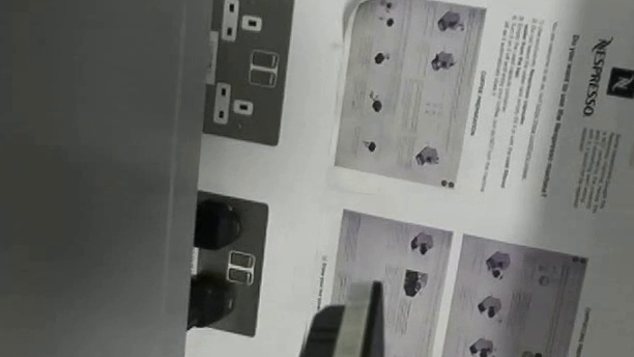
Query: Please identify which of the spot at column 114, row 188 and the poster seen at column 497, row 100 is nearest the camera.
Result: spot at column 114, row 188
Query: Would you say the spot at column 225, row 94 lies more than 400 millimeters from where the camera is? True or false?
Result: True.
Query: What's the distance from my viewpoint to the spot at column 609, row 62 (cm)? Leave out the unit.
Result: 64.3
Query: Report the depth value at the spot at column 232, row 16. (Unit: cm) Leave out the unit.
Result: 75.7
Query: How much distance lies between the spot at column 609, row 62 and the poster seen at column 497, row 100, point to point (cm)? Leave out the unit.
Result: 10.4
